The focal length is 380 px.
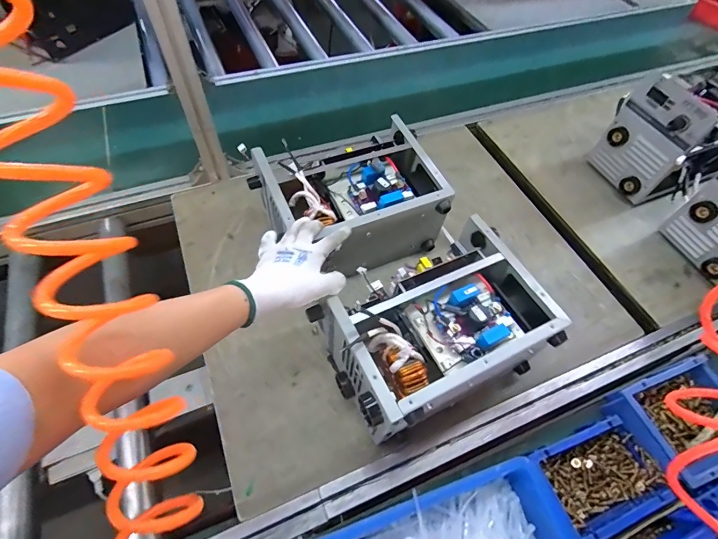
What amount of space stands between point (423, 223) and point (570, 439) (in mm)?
367

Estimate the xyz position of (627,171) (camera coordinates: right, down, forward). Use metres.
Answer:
(0.573, -0.209, 0.808)

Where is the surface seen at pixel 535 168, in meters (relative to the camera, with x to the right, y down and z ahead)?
(0.410, -0.235, 0.878)

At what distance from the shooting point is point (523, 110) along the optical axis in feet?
3.398

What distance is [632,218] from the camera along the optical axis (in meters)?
0.807

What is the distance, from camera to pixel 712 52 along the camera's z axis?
1291 mm

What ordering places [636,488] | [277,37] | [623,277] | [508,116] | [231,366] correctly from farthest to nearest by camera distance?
[277,37]
[508,116]
[623,277]
[231,366]
[636,488]

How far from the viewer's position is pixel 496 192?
0.829m

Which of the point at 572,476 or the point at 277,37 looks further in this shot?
the point at 277,37

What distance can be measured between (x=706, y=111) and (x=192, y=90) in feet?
2.922

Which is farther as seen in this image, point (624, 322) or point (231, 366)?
point (624, 322)

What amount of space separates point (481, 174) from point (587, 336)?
40.3 centimetres

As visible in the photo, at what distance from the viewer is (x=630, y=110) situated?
30.60 inches

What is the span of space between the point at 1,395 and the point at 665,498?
2.083ft

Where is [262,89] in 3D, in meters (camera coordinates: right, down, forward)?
(-0.266, -0.493, 1.040)

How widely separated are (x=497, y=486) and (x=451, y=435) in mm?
92

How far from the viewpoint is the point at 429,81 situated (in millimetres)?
1158

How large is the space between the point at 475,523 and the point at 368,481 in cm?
14.2

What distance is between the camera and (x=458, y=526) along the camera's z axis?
0.444m

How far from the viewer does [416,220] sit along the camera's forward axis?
0.620m

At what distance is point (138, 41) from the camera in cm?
120.2

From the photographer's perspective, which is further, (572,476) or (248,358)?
(248,358)

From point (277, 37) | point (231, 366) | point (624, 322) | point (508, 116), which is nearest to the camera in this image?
point (231, 366)
